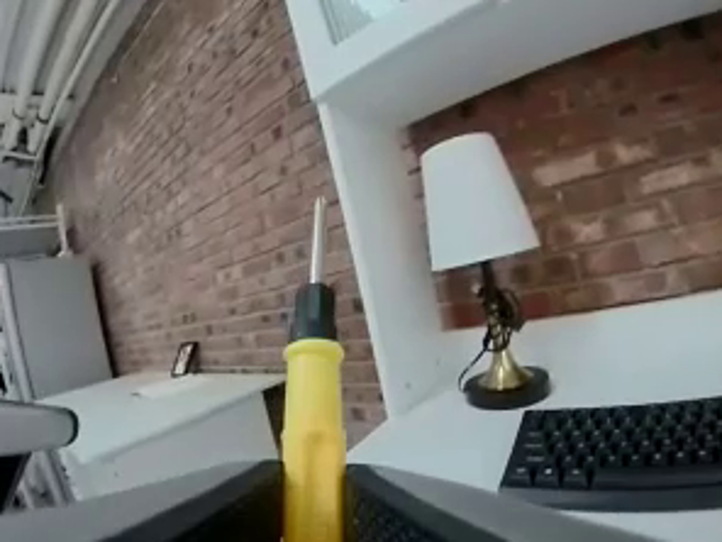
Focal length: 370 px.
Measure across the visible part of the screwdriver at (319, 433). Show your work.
Physical size: about 2.0 cm
Opposite edges: (281, 433), (345, 433)
Size in pixels = 345 - 281 = 64 px
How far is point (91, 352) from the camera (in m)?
2.006
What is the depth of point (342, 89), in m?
0.521
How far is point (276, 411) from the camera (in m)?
1.171
